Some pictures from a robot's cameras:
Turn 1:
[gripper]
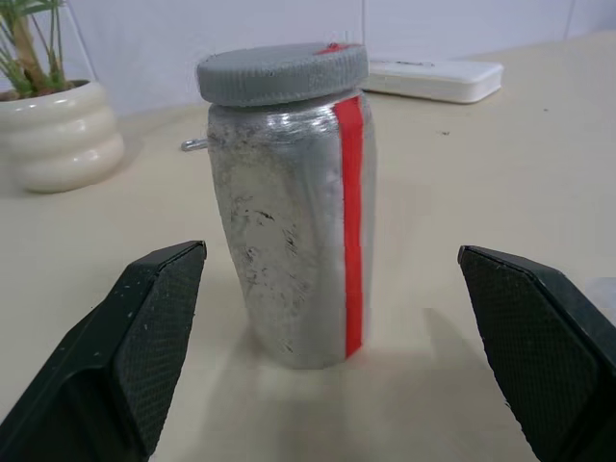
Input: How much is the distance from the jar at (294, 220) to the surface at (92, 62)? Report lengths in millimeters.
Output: About 558 mm apart.
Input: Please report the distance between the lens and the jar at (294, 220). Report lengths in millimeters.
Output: Somewhere near 101 mm.
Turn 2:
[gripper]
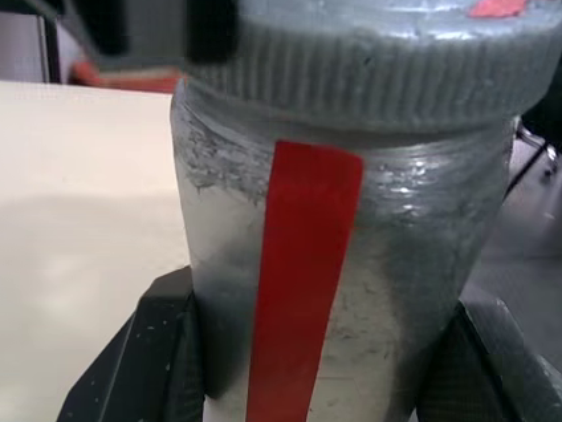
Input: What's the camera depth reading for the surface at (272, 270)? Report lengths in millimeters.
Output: Close to 62 mm.
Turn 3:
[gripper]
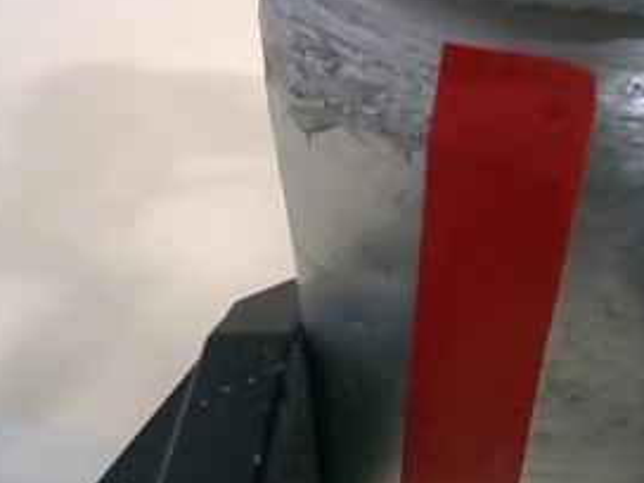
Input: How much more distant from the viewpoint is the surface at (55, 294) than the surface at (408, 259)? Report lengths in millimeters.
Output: Estimated 271 mm.
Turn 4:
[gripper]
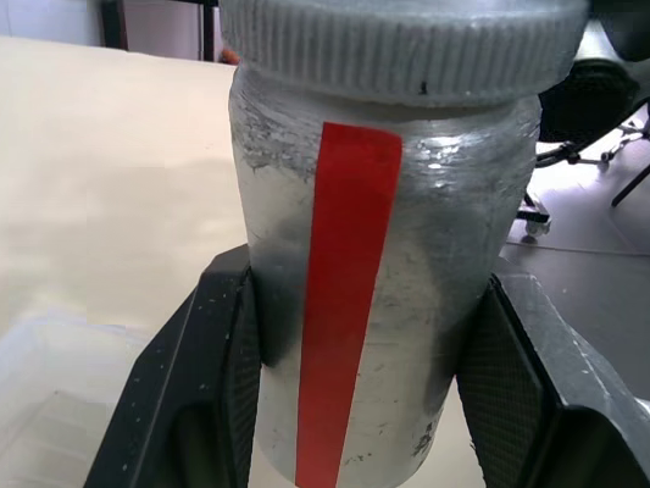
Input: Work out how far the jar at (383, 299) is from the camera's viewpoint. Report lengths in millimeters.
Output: 68 mm, roughly.
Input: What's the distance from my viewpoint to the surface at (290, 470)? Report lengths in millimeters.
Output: 98 mm from the camera.
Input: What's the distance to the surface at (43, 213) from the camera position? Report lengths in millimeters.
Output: Its depth is about 348 mm.
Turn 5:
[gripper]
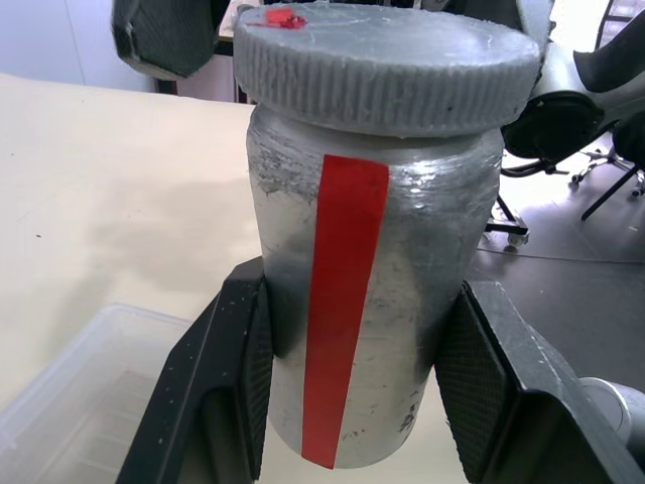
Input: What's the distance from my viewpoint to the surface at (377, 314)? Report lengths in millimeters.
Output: It's roughly 69 mm from the lens.
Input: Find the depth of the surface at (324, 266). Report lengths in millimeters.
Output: Roughly 65 mm.
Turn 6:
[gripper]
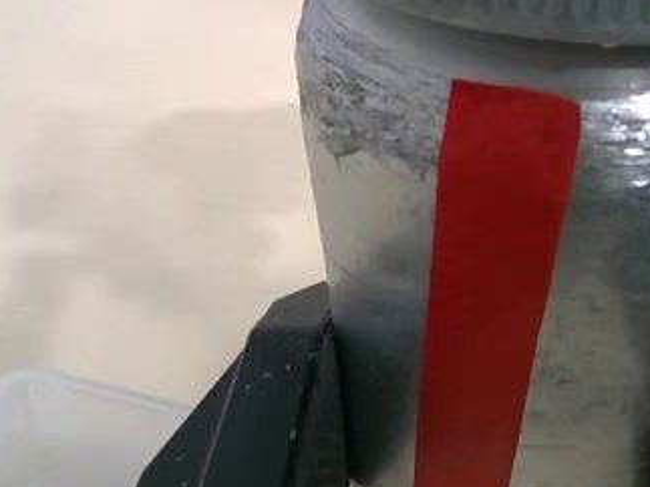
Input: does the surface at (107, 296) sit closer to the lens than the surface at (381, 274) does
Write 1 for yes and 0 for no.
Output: 0
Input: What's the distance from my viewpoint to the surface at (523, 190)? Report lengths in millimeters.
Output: About 58 mm from the camera.
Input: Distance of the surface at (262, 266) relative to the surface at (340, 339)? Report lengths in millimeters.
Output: 270 mm
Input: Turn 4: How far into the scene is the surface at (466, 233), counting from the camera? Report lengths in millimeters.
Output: The camera is 64 mm from the surface at (466, 233).
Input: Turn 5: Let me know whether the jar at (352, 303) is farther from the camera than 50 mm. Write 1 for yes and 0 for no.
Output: 1
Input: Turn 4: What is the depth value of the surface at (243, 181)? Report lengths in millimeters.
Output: 69 mm from the camera.
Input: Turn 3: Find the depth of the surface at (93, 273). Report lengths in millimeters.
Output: The depth is 346 mm.
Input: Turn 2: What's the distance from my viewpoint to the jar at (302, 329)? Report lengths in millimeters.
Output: 65 mm from the camera.
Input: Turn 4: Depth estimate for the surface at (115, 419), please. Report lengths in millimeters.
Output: I'd estimate 61 mm.
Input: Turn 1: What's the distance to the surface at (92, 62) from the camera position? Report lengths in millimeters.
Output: 515 mm or so.
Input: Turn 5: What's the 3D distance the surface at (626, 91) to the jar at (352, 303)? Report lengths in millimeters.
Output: 309 mm or so.
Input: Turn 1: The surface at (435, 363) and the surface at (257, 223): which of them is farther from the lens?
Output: The surface at (435, 363).
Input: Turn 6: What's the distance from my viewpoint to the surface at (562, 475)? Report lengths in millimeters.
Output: That's 72 mm.
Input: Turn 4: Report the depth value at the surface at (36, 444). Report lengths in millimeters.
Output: 207 mm from the camera.
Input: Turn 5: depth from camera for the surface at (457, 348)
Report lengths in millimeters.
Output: Its depth is about 76 mm.
